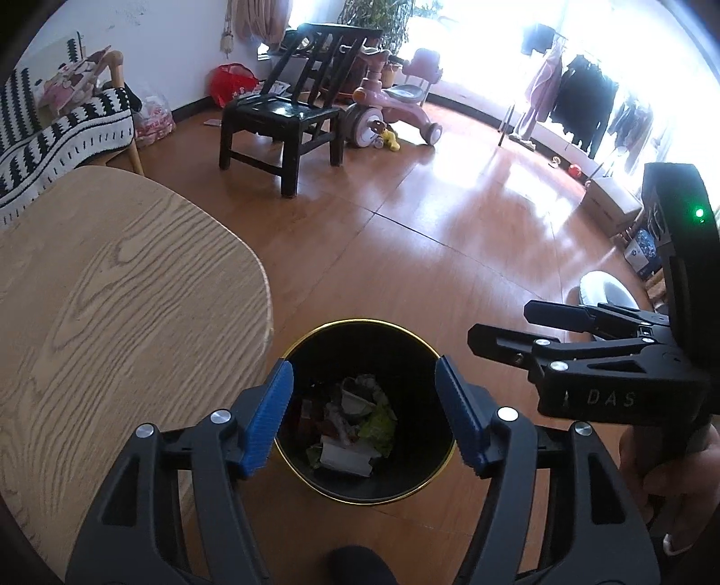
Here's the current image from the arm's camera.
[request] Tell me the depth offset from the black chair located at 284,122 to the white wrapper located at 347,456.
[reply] -35.0 centimetres.
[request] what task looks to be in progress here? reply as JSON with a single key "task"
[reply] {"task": "holding the gripper over a waste bin, probably to drop something in or pick something out"}
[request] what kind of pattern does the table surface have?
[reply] It has a wavy wood grain pattern.
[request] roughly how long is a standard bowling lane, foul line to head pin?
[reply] About 18.3 m (60 ft)
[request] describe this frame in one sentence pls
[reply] A gripper with open jaws is over a round black bin with rubbish in it, beside a wooden table in a bright room with a chair, a pink ride-on toy and hanging clothes.
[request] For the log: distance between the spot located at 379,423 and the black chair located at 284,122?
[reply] 88.2 centimetres.
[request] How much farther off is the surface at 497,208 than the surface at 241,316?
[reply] 101.6 centimetres.
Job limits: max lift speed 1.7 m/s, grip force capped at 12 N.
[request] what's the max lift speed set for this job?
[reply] The max lift speed is 1.7 m/s.
